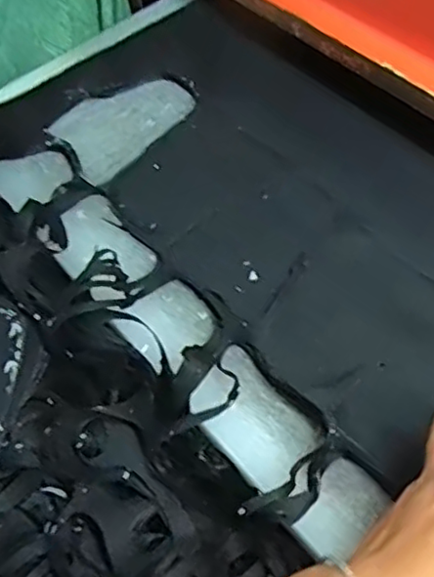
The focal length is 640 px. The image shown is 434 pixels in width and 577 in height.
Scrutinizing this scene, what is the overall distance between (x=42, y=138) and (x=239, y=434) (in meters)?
0.330

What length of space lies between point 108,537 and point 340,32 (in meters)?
0.425

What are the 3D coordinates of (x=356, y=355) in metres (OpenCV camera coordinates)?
(0.096, 0.046, 0.441)

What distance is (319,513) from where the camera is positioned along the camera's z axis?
394mm

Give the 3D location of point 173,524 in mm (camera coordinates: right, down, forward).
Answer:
(-26, 143, 405)

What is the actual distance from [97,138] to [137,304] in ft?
0.628

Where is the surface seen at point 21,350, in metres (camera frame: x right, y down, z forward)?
(-0.137, 0.042, 0.468)

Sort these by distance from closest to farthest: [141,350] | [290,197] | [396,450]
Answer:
1. [396,450]
2. [141,350]
3. [290,197]

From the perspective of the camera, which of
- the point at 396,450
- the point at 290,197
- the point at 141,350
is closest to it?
the point at 396,450

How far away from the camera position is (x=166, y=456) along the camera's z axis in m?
0.458

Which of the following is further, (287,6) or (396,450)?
(287,6)

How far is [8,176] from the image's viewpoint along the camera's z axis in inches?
22.43

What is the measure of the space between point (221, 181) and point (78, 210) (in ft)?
0.404

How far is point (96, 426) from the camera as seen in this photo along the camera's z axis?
0.448 metres

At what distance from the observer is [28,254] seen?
495mm

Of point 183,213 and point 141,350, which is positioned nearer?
point 141,350

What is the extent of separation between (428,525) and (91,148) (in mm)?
426

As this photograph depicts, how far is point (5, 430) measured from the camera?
44.6 centimetres

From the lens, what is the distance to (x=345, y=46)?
1.717 ft

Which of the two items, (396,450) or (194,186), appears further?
(194,186)

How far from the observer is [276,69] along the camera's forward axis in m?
0.580

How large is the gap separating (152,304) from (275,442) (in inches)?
5.46

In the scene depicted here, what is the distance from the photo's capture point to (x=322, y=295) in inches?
18.60
